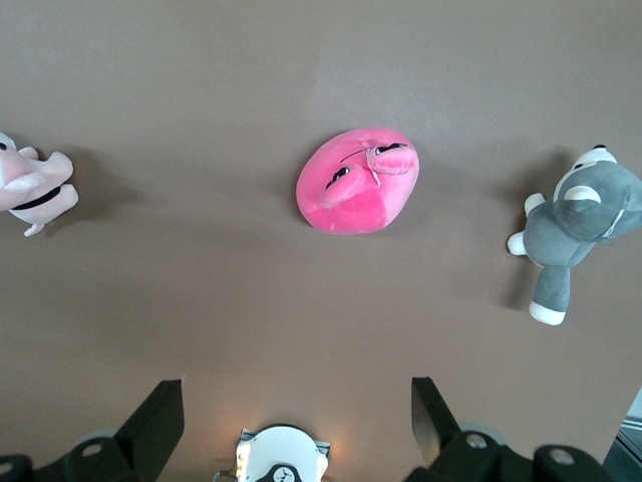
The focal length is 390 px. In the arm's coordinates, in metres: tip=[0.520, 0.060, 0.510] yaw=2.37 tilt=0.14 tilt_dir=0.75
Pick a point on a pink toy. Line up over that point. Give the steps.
Pink toy: at (355, 185)
Going straight down, the gripper lands at: (314, 211)
Offset right in the image ~ 0.051 m
Offset up in the image ~ 0.047 m
Image right, in the arm's axes = (cos(yaw), sin(yaw)) = (cos(2.37), sin(2.37)) = (-0.717, 0.697)
Image up, in the arm's axes = (-sin(yaw), cos(yaw)) = (-0.697, -0.717)
Move = offset right * image right + offset up * image up = 0.051 * (-0.717, 0.697) + 0.047 * (-0.697, -0.717) = (-0.069, 0.002) m
Target = tip + move = (0.520, 0.060) + (-0.069, 0.002) = (0.451, 0.062) m
Distance to move = sqrt((-0.069)**2 + 0.002**2) = 0.069 m
Lined up already (within 0.02 m)? 0.069 >= 0.02, so no
